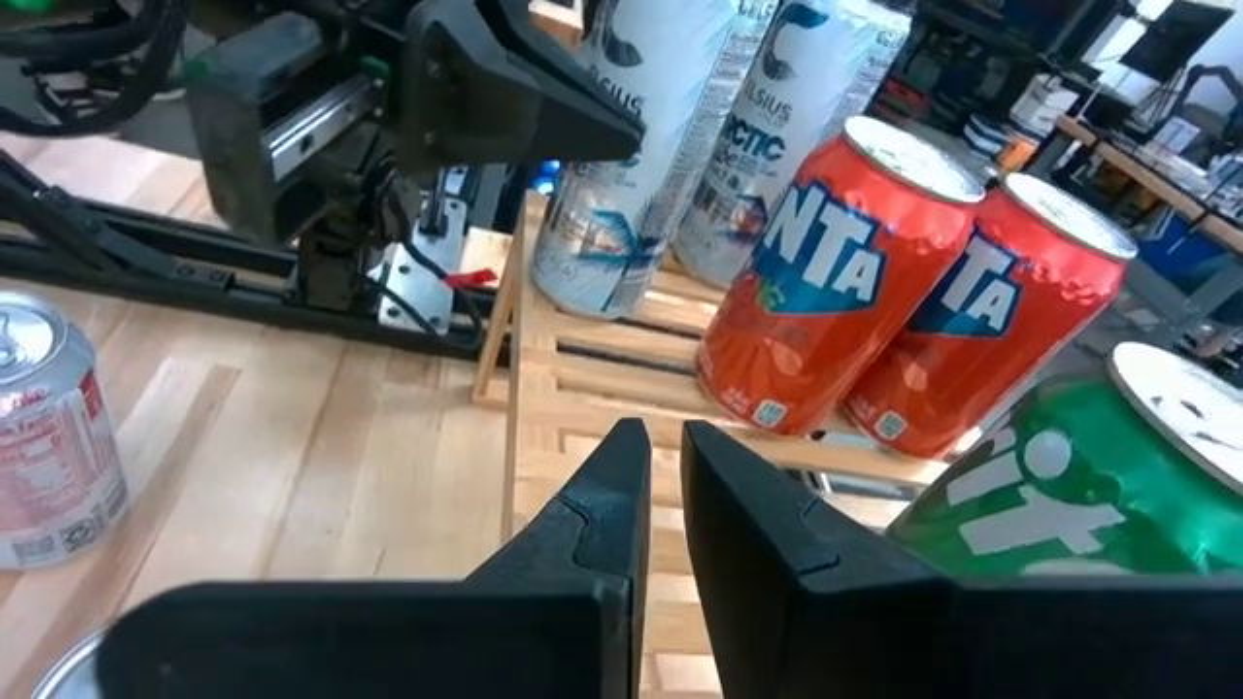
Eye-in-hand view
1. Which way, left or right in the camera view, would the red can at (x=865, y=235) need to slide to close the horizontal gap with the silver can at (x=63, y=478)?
Left
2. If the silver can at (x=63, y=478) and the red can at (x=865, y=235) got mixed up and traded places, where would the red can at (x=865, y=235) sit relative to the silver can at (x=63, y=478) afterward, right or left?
Left
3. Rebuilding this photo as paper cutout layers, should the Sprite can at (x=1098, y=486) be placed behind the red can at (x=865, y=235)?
No
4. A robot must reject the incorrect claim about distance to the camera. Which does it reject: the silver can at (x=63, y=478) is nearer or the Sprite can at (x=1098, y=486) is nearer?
The silver can is nearer
